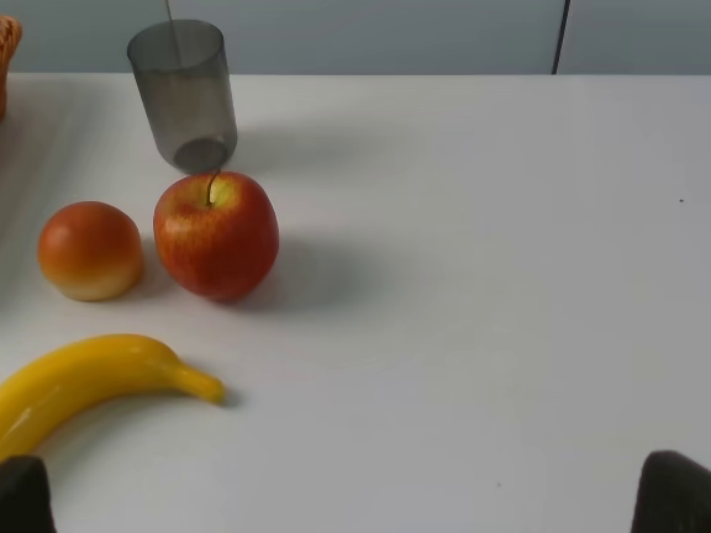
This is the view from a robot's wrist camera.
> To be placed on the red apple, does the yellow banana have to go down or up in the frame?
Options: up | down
up
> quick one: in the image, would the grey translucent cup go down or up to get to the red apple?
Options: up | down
down
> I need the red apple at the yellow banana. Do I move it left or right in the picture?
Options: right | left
left
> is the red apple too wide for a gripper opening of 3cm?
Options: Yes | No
Yes
